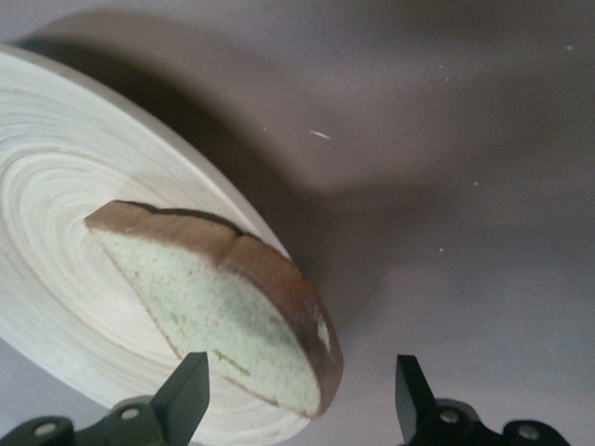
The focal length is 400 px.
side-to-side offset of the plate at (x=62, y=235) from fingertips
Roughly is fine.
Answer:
7 inches left.
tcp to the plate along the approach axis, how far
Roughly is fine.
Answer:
Approx. 4 inches.
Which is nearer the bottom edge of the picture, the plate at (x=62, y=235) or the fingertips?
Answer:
The fingertips.
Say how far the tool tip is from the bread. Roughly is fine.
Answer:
Approx. 2 inches.
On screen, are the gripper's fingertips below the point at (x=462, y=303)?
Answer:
Yes.
